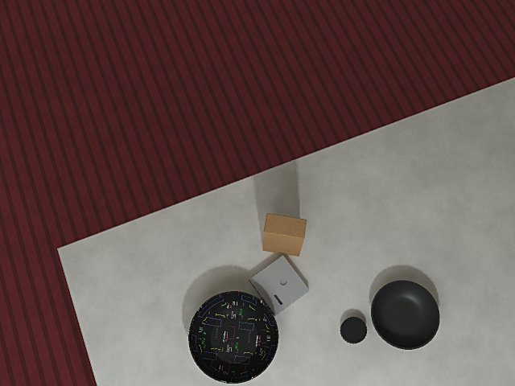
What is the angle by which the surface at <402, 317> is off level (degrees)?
0°
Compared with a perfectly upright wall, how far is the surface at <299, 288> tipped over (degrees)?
90°
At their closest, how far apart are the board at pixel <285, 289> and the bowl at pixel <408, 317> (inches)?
4.0 inches
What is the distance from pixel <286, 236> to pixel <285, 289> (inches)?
4.5 inches
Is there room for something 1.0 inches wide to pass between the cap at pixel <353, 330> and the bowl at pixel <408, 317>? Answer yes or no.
No
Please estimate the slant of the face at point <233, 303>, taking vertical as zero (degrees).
41°
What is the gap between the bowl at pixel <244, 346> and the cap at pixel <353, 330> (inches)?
4.1 inches
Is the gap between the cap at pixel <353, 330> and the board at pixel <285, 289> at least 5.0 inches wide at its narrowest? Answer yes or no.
No
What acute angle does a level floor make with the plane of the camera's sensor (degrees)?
20°
